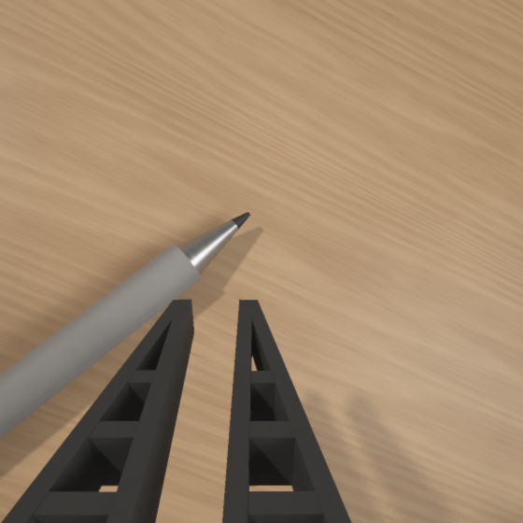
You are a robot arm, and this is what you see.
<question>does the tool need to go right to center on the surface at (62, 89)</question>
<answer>Nope.</answer>
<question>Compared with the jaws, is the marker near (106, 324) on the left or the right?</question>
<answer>I'm going with left.</answer>
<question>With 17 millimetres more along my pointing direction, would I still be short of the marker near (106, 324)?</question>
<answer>Yep.</answer>
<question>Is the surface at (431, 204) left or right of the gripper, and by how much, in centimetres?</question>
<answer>Best guess: 9.0 centimetres to the right.</answer>
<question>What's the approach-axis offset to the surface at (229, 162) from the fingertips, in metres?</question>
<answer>That'd be 0.089 metres.</answer>
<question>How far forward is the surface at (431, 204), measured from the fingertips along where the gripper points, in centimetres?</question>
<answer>Still 9.9 centimetres.</answer>
